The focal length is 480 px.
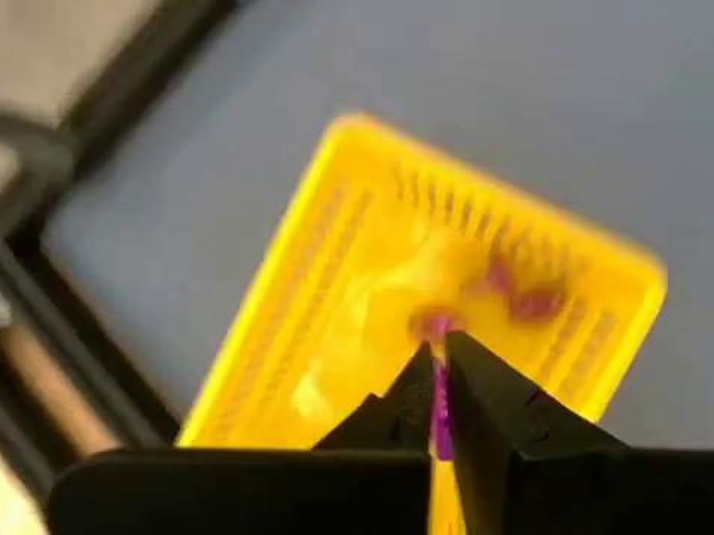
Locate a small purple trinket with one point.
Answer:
[438, 421]

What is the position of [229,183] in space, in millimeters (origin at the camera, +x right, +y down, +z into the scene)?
(-60, -40, 234)

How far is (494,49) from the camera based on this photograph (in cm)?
20.2

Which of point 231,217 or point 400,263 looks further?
point 231,217

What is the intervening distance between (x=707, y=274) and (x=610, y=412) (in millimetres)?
67

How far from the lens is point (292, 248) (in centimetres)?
17.6

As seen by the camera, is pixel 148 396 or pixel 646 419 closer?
pixel 646 419

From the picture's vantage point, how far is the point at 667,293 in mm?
185

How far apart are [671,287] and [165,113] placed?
0.242 m

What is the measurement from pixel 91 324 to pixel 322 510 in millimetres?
247

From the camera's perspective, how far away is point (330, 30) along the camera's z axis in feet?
0.723

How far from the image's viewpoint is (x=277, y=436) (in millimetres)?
209

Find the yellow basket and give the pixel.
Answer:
(354, 283)

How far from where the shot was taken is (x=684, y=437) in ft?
0.602

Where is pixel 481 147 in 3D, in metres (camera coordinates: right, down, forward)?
(0.053, -0.051, 0.204)

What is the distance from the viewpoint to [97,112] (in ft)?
0.763

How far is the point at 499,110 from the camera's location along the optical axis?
0.202 m

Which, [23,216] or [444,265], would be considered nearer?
[444,265]

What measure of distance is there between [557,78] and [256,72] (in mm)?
135
